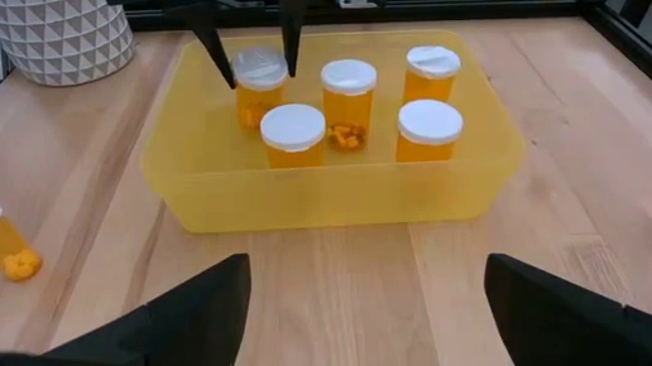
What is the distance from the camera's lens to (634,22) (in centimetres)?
56.0

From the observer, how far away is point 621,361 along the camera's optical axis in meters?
0.06

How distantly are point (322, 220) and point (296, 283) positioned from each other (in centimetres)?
5.0

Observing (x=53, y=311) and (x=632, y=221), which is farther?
(x=632, y=221)

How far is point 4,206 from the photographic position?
32.6cm

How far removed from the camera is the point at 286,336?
0.25 m

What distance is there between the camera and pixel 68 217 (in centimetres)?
31.6

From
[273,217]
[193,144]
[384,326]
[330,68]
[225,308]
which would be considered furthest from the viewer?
[193,144]

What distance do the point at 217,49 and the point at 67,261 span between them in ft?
0.62

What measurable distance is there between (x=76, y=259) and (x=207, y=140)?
148mm

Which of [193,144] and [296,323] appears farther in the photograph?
[193,144]

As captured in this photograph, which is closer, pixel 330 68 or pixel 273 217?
pixel 273 217

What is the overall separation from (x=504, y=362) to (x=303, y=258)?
141 millimetres

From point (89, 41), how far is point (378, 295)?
39.6 centimetres

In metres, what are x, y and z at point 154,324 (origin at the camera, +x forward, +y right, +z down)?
(0.065, -0.028, 0.023)

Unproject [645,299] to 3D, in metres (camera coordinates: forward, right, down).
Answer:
(0.257, 0.206, 0.075)

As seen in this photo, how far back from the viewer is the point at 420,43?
0.39 meters

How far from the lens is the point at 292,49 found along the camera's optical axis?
336mm

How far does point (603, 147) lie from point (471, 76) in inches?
5.65

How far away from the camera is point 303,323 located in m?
0.25

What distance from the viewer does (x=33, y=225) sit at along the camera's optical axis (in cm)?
31.1

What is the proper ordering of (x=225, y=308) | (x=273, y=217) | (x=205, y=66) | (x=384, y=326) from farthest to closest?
(x=205, y=66)
(x=273, y=217)
(x=384, y=326)
(x=225, y=308)

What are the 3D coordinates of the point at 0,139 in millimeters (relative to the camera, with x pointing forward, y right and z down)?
(388, -309, -41)
